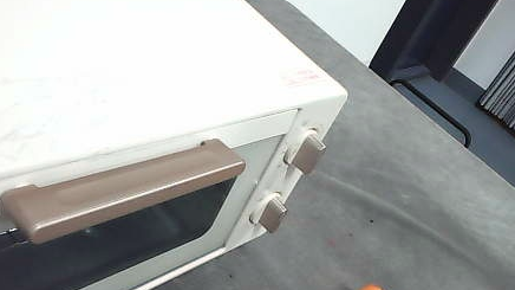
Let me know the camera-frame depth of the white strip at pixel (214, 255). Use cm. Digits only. 48.2
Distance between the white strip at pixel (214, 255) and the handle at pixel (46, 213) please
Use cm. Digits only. 25.3
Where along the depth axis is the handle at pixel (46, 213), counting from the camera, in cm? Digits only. 23.7
